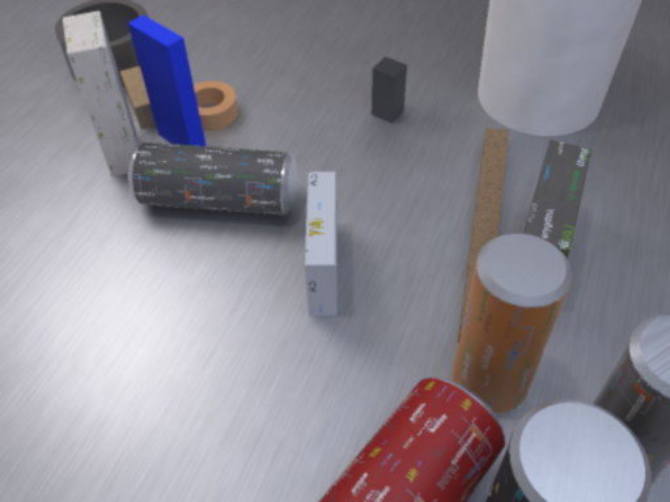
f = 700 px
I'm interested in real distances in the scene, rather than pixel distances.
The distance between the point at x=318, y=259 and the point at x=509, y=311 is 152 mm.
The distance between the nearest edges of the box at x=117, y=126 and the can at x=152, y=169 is 13 mm.
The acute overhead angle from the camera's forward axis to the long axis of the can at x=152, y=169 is 82°.
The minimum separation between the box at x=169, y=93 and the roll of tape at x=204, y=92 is 13 mm.
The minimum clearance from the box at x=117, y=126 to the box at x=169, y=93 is 19 mm.
